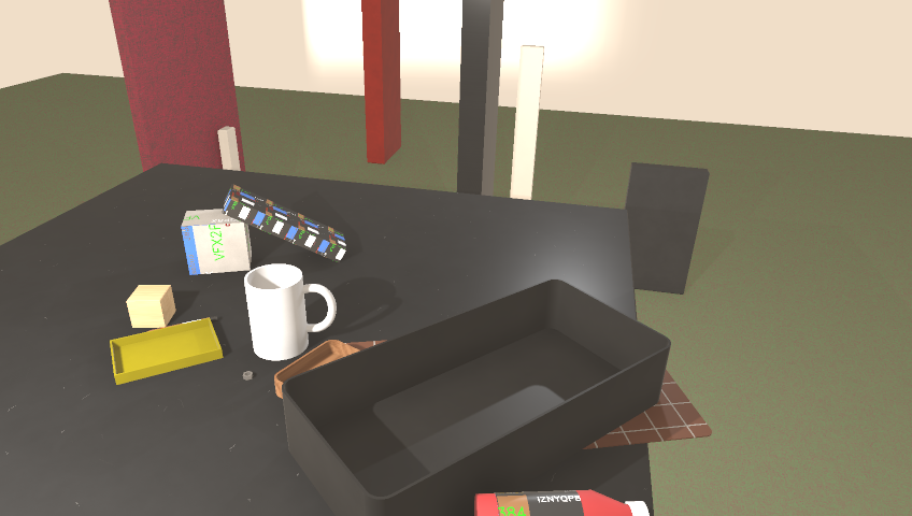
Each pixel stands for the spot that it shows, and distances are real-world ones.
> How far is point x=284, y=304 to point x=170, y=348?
~16.2 cm.
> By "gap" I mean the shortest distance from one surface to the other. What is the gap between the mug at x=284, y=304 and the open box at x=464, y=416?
~12.3 cm.
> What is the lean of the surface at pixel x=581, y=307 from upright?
~0 degrees.
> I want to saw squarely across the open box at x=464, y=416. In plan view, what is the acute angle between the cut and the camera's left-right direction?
~52 degrees.
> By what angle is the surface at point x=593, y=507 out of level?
~15 degrees.
